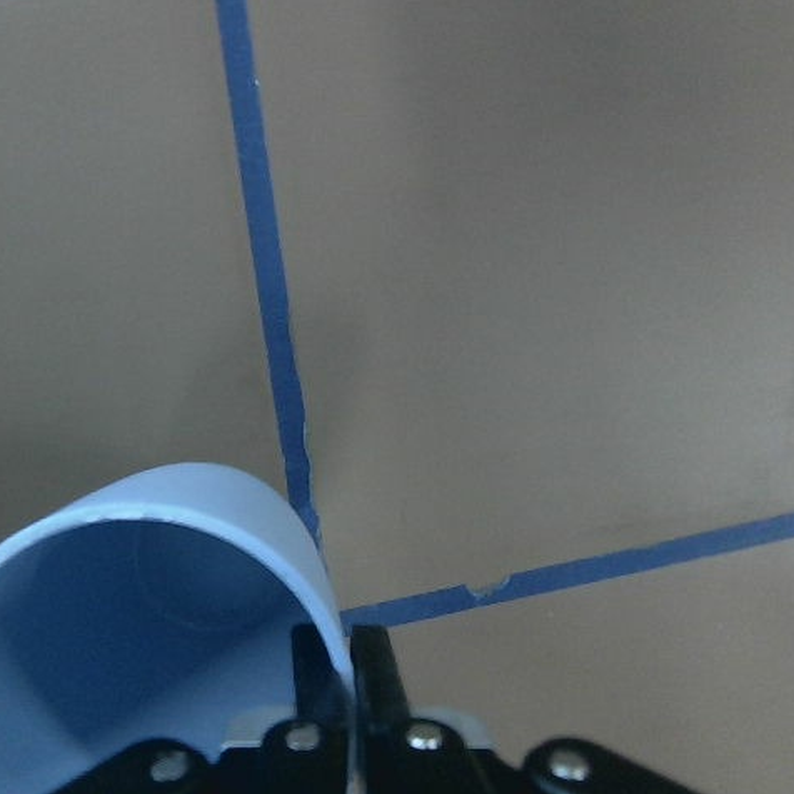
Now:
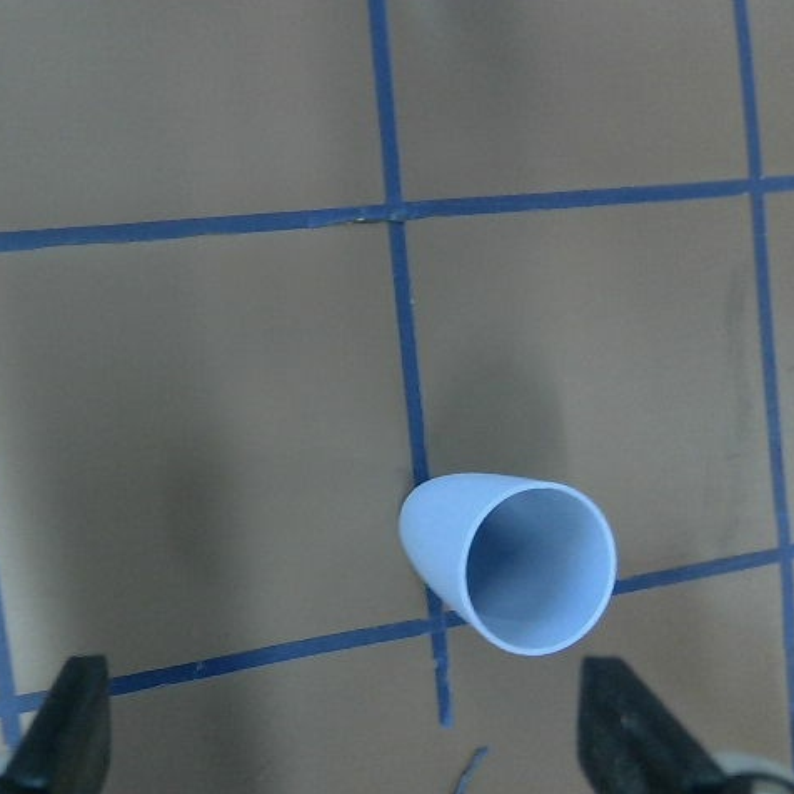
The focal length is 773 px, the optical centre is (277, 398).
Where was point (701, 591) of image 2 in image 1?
[784, 558]
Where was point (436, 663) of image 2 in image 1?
hidden
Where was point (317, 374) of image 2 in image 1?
[92, 220]
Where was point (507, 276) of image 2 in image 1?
[429, 32]
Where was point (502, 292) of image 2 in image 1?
[421, 62]
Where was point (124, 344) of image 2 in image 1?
out of view
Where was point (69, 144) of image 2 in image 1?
out of view
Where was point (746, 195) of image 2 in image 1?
out of view
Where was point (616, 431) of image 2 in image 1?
[633, 299]
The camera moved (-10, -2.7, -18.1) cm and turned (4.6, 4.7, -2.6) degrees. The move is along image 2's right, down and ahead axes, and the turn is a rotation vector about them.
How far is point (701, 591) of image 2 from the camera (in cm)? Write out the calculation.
Same point in image 1: (784, 558)
Lens distortion: small
Corrected for the turn = (784, 558) rotated by (-4.6, -4.7, 2.6) degrees = (698, 636)
Shift in y = 636 - 591 = 45 px
Pixels from centre = 636 - 398 = 238 px
Depth = (focal length * move down - pixels from centre * move ahead) / shift = (773 * (-2.7) - 238 * (-18.1)) / 45 = (-2087.1 - (-4307.8)) / 45 = 2220.7 / 45 = 49.3 cm
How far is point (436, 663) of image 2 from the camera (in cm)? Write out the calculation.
Same point in image 1: hidden, so can't triangulate
Depth: about 45.2 cm
